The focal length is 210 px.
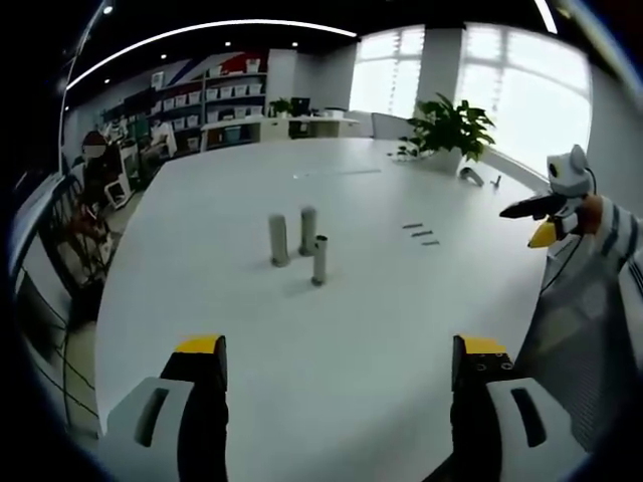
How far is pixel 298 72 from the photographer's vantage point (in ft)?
12.685

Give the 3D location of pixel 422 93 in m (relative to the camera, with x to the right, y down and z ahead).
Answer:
(1.180, -2.071, 2.166)

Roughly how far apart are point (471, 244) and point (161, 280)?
52.1cm

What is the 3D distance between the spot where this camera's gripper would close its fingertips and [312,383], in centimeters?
7.4

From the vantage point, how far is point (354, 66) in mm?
3072

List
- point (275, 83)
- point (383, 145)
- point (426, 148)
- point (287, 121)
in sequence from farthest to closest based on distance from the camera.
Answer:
point (275, 83) → point (287, 121) → point (383, 145) → point (426, 148)

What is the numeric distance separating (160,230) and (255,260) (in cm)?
22.8

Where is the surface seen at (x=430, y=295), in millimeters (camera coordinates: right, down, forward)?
(121, 63, 247)

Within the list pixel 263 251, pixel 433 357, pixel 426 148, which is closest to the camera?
pixel 433 357

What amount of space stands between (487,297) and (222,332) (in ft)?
1.121

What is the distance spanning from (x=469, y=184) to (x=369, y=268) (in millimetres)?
731

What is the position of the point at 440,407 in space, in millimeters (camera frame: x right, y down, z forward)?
(96, 147, 135)

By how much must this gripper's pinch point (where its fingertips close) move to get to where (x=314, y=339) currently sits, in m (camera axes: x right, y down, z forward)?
(-0.023, 0.031, 0.074)

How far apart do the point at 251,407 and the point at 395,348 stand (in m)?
0.144

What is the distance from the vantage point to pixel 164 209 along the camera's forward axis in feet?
1.170

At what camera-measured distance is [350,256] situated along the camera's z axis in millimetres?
294

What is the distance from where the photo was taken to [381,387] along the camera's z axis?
0.155 m

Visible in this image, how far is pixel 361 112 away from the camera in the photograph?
335.5cm

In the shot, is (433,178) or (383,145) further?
(383,145)

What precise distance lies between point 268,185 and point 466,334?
0.482 metres

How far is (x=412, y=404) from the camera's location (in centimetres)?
14.0

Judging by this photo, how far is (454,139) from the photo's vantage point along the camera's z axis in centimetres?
70.1

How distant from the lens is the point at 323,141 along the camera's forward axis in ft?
3.321

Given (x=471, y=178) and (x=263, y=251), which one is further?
(x=471, y=178)

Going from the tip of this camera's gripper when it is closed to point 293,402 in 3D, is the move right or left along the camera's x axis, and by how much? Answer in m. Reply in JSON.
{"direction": "left", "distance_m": 0.038}

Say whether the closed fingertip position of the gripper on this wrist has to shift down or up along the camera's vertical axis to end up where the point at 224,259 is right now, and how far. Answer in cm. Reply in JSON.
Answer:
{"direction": "up", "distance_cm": 4.0}

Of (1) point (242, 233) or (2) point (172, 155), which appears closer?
(1) point (242, 233)
